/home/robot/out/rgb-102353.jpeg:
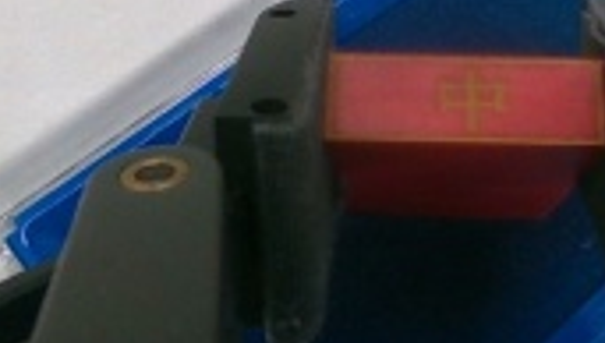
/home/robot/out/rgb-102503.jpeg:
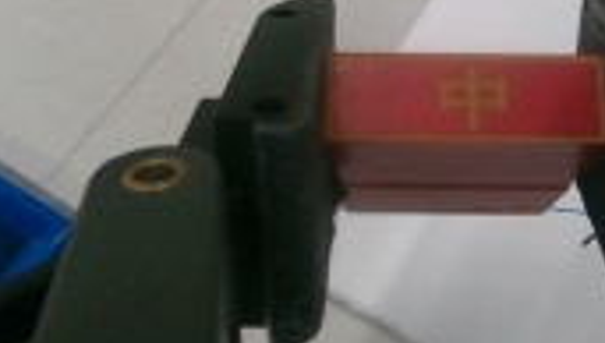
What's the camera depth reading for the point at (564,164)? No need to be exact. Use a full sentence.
From where the picture was taken, the point at (564,164) is about 10 cm away.
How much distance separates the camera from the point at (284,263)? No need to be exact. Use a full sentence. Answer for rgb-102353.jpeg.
Measured from the camera, the point at (284,263) is 9 cm away.
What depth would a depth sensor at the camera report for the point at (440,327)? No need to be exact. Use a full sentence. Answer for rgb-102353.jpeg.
Looking through the camera, the point at (440,327) is about 13 cm away.
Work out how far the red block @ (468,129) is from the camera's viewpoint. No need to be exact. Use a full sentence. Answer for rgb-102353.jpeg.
The depth of the red block @ (468,129) is 10 cm.
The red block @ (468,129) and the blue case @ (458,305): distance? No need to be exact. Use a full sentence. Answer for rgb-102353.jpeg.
distance from the red block @ (468,129) to the blue case @ (458,305) is roughly 5 cm
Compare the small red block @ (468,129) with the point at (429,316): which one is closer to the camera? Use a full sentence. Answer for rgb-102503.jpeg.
Weighing the small red block @ (468,129) against the point at (429,316) for camera distance, the nearer is the small red block @ (468,129).
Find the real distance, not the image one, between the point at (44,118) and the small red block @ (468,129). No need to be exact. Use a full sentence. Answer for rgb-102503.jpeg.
Taking depth into account, the point at (44,118) and the small red block @ (468,129) are 12 cm apart.
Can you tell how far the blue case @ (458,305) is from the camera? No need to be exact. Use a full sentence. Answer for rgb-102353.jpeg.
The distance from the camera to the blue case @ (458,305) comes out to 13 cm.
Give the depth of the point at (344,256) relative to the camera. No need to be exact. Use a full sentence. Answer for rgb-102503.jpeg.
The distance from the camera to the point at (344,256) comes out to 17 cm.
